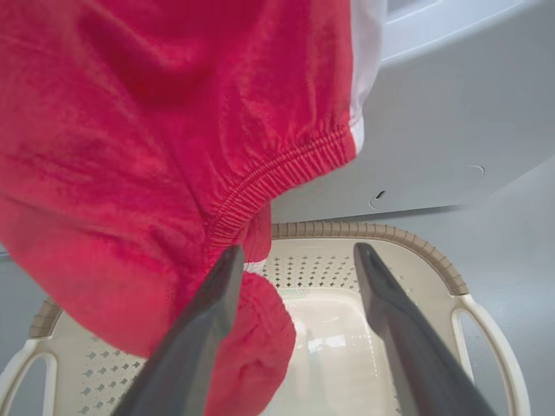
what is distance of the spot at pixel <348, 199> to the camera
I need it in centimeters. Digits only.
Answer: 22.2
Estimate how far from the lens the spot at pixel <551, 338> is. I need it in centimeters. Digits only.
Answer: 30.4
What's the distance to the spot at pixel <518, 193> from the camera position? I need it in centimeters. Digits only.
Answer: 35.9
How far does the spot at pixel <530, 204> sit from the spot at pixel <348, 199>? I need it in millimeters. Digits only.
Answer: 322
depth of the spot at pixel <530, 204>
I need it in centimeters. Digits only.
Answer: 35.7
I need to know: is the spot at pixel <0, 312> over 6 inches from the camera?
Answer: yes
